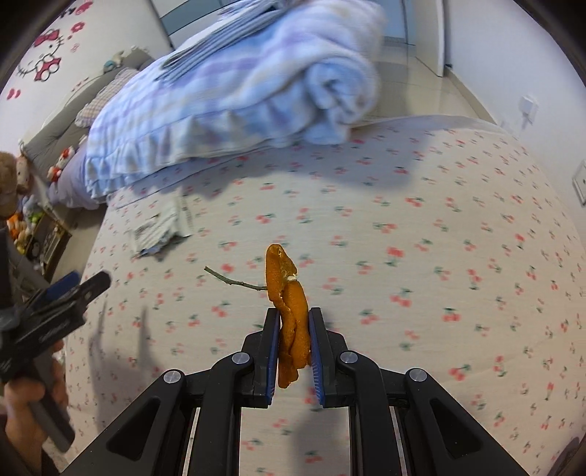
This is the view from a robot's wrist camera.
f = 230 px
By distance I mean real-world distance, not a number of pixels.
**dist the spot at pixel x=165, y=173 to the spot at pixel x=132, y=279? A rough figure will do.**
18 centimetres.

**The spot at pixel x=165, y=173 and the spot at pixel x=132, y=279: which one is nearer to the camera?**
The spot at pixel x=132, y=279.

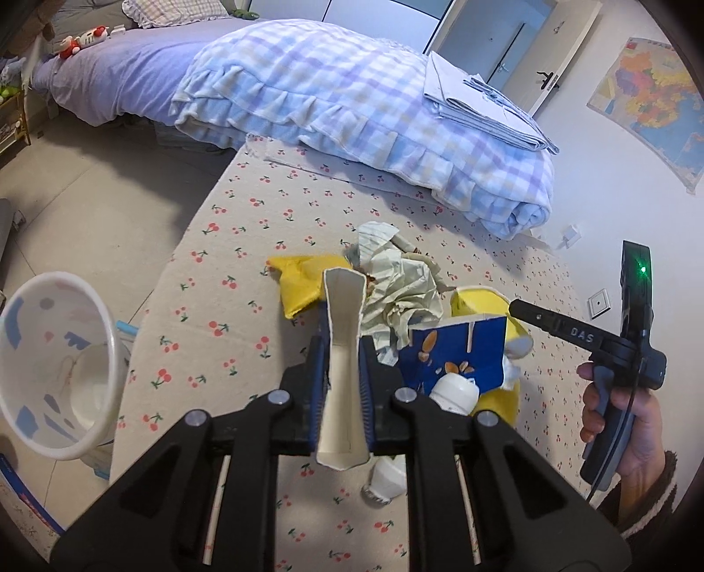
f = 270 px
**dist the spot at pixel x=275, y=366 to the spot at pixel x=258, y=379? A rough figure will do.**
2 centimetres.

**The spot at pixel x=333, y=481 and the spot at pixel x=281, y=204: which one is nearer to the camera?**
The spot at pixel x=333, y=481.

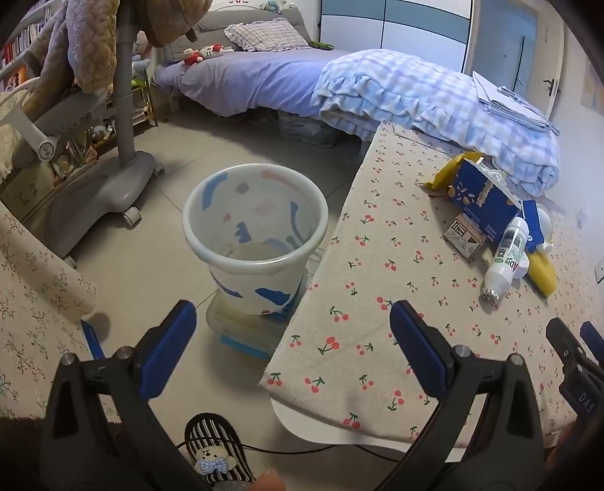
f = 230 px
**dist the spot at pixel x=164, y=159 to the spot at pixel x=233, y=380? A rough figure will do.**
99 centimetres.

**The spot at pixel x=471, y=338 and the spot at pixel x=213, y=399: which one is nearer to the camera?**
The spot at pixel x=471, y=338.

